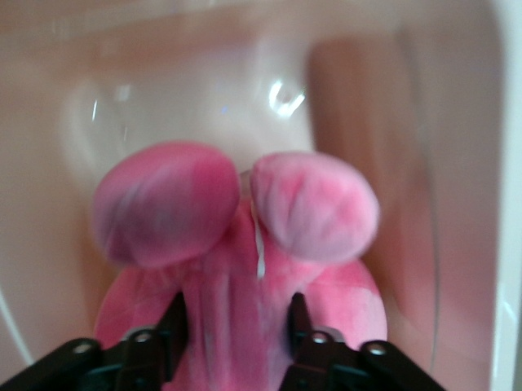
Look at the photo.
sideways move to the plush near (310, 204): right by 0.03 m
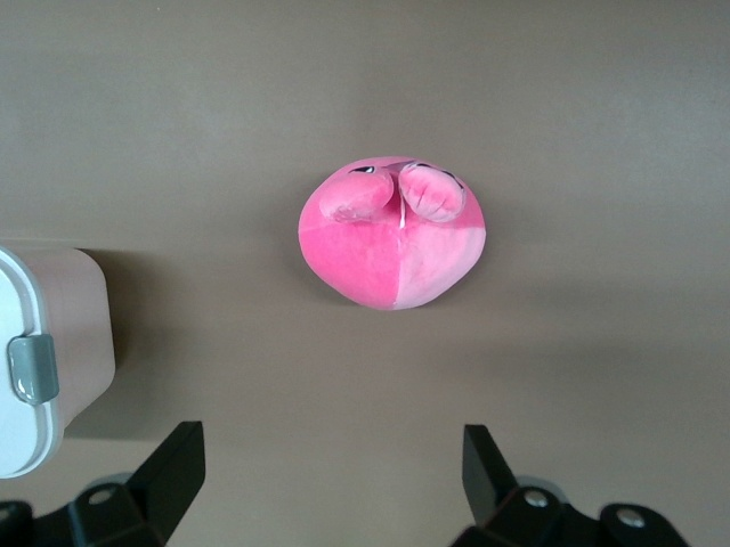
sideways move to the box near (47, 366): left by 0.29 m
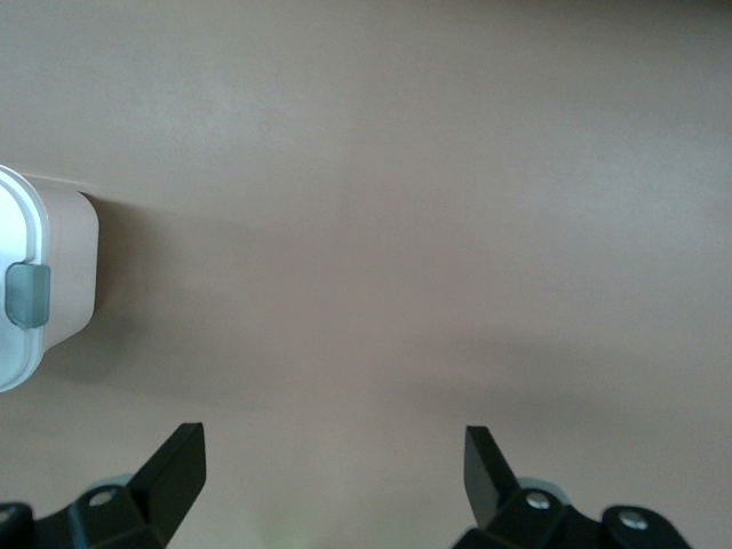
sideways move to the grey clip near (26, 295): left by 0.32 m
